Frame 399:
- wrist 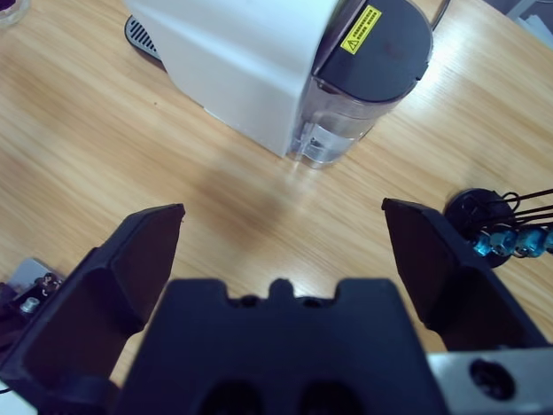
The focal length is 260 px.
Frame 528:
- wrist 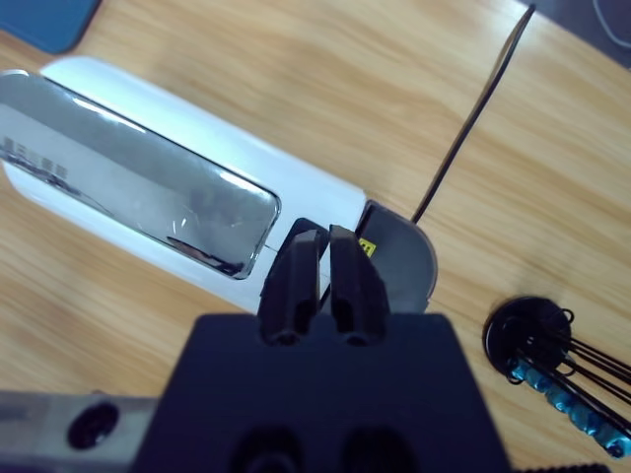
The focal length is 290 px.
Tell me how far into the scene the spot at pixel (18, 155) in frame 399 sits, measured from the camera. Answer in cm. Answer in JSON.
{"answer_cm": 33.5}
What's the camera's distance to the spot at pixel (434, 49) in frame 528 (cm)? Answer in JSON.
{"answer_cm": 34.6}
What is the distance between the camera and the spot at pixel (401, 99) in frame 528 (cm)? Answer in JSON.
{"answer_cm": 35.2}
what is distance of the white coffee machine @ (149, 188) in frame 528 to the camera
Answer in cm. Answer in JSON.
{"answer_cm": 14.8}
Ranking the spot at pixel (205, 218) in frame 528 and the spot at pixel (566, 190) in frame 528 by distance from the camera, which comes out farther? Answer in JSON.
{"answer": "spot at pixel (566, 190) in frame 528"}
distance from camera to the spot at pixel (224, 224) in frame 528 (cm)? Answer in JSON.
{"answer_cm": 14.7}
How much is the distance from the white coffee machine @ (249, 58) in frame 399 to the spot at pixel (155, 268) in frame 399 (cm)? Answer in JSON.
{"answer_cm": 18.5}
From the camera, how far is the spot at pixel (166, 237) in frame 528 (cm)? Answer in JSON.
{"answer_cm": 15.3}
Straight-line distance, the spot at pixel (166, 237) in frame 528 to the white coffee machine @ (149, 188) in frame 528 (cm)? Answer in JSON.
{"answer_cm": 2.6}
